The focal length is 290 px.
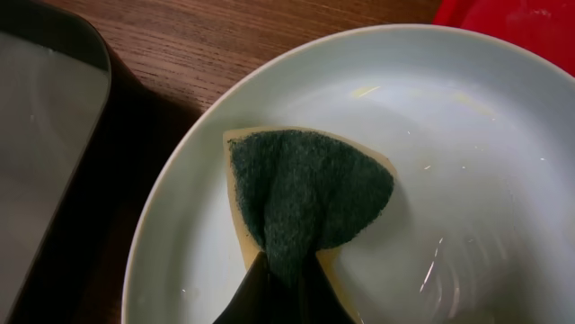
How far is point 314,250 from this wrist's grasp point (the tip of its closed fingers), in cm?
1.2

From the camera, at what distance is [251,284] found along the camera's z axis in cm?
7.0

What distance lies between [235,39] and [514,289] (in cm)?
15.8

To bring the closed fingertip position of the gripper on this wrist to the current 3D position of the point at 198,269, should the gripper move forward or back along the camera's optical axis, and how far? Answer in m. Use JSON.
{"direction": "forward", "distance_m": 0.020}

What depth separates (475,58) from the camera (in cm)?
10.5

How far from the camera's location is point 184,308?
0.12 m

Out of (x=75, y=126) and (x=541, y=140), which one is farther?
(x=75, y=126)

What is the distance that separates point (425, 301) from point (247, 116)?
9.7 centimetres

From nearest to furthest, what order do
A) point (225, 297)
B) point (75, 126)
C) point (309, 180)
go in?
point (309, 180) → point (225, 297) → point (75, 126)

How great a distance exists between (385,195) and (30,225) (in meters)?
0.16

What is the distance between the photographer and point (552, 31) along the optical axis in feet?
0.43

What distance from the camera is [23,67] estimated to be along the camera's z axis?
0.14 m

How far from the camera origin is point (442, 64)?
108 mm

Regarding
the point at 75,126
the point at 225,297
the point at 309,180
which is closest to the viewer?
the point at 309,180

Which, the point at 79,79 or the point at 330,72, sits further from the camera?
the point at 79,79

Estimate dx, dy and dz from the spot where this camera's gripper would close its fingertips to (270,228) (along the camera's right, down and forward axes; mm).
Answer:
(-4, -14, -8)

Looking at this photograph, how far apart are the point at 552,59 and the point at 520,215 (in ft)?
0.25

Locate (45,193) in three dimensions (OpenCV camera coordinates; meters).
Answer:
(-0.113, 0.014, 0.134)

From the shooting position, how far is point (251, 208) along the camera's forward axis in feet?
0.30

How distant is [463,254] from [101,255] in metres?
0.15

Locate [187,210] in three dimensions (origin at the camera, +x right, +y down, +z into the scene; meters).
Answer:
(-0.039, 0.018, 0.113)

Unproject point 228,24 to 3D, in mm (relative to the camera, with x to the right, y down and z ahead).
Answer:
(-29, -67, 142)

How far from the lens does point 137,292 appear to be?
4.21 inches

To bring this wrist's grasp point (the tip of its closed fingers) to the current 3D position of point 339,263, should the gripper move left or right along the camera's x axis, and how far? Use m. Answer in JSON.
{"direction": "right", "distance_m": 0.020}

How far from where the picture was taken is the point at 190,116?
13.8 cm

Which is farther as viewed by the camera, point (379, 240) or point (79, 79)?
point (79, 79)

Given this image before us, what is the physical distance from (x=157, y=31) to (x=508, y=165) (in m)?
0.17
